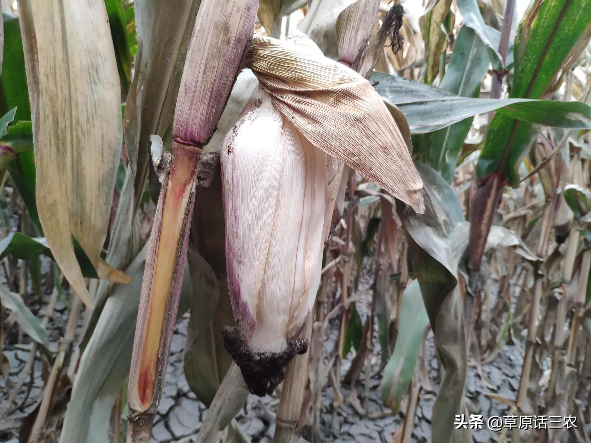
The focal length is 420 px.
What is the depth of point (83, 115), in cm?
26.1
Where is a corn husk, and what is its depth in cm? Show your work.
Location: (270, 237)
Endpoints: (268, 393), (270, 97)
Span in the image = √((270 - 268)² + (393 - 97)²) = 296 px
Actual span ≈ 18.7 cm
Depth = focal length · actual span / span in the image = 420 · 18.7 / 296 = 26.5 cm
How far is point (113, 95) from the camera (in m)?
0.26
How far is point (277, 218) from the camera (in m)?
0.26
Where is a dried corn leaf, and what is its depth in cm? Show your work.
Location: (336, 112)
Endpoints: (254, 36), (421, 194)
Span in the image = √((421 - 254)² + (194 - 36)²) = 230 px
Actual span ≈ 13.5 cm
Depth = focal length · actual span / span in the image = 420 · 13.5 / 230 = 24.7 cm
